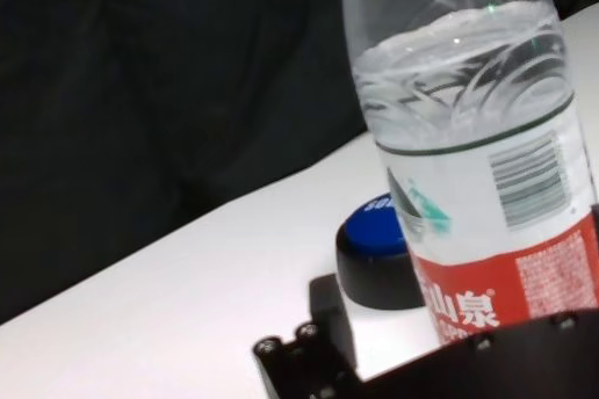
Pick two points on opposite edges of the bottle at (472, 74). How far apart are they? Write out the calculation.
Physical size ≈ 6.2 cm
Opposite edges: (360, 100), (568, 53)
Apparent size = √((568 − 360)² + (100 − 53)²) = 213 px
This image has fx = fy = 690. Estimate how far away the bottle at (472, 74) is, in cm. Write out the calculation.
Distance from the camera = focal length × physical size ÷ apparent size = 690 × 6.2 ÷ 213 = 20.1 cm
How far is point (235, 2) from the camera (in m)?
0.557
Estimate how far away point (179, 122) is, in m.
0.569
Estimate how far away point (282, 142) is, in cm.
59.6
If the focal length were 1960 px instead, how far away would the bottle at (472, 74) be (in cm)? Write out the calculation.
Distance from the camera = focal length × physical size ÷ apparent size = 1960 × 6.2 ÷ 213 = 57.1 cm
